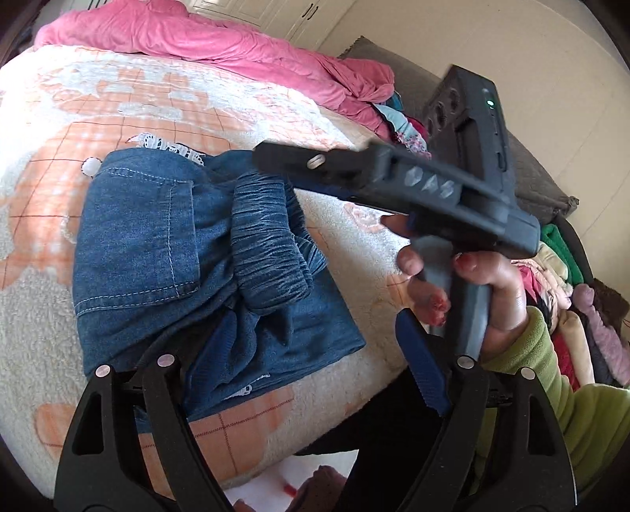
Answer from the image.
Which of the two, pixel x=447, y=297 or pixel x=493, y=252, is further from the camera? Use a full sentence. Between pixel x=447, y=297 and pixel x=493, y=252, the object deeper in the scene is pixel x=447, y=297.
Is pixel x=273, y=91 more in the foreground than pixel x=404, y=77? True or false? True.
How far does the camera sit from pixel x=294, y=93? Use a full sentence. In this image, the depth of pixel x=294, y=93 is roughly 0.629 m.
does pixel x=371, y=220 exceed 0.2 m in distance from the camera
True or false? True.
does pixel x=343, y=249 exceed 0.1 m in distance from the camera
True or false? True.
